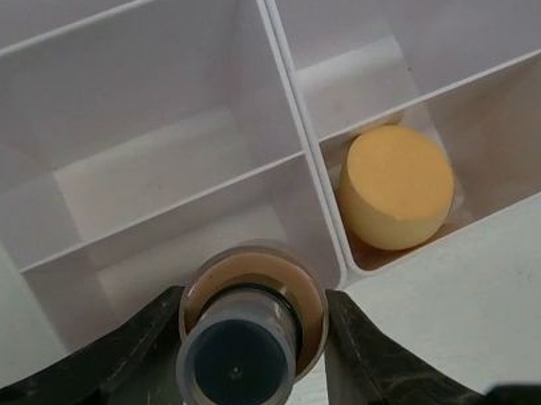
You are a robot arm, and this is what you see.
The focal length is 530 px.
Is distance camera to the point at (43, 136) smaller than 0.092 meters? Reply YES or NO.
NO.
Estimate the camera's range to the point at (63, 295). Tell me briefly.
The depth is 0.168 meters.
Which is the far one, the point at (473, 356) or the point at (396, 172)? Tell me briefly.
The point at (473, 356) is more distant.
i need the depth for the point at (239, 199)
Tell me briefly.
Close to 0.201 meters.
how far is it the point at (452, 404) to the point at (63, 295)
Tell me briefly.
It's about 0.135 meters.
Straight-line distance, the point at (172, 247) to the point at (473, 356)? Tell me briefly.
Roughly 0.158 meters.
